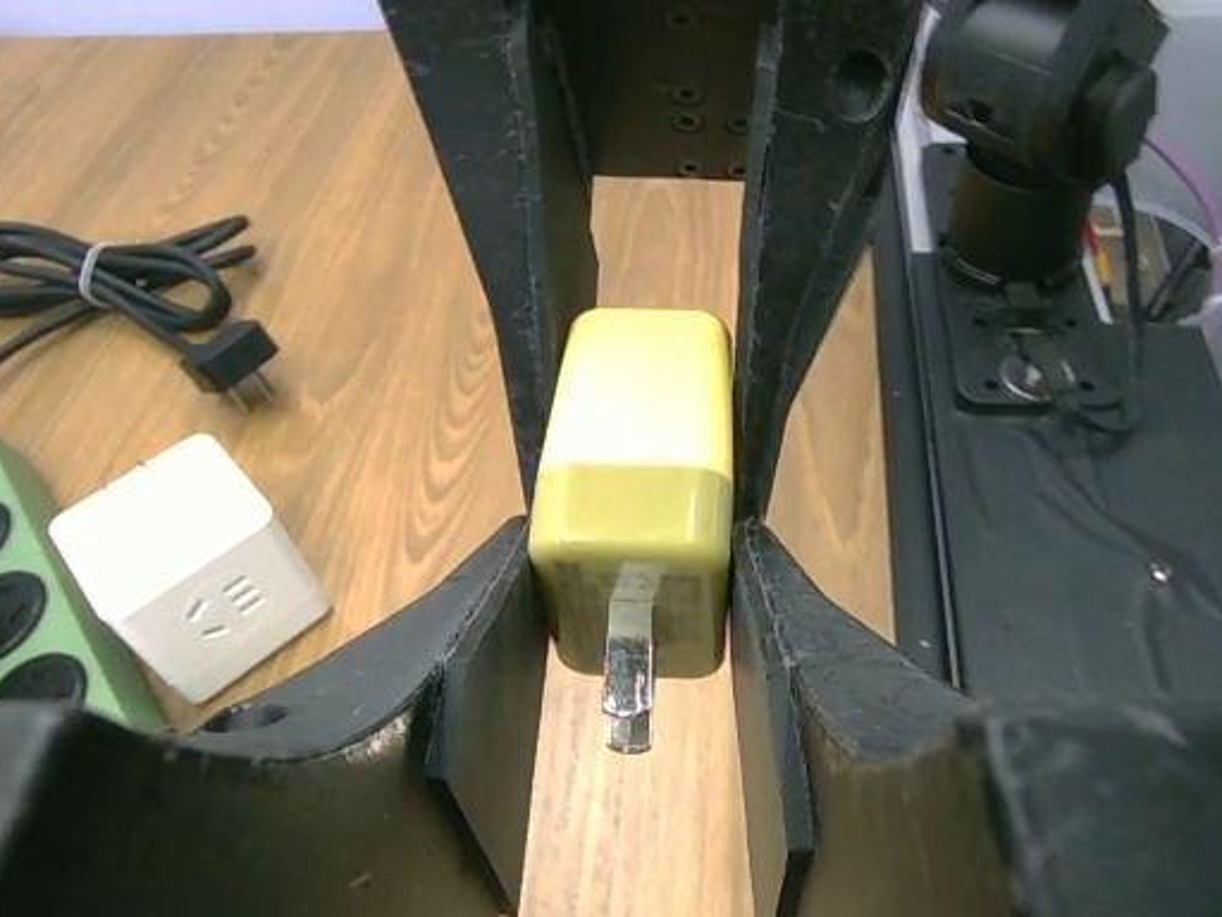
Where should a robot be, right or left of the green power strip, to push it away from the side edge of the picture it's nearest?
(a) right (b) left
b

When the green power strip is dragged toward the photo's centre, which side of it leads, right or left?
(a) left (b) right
b

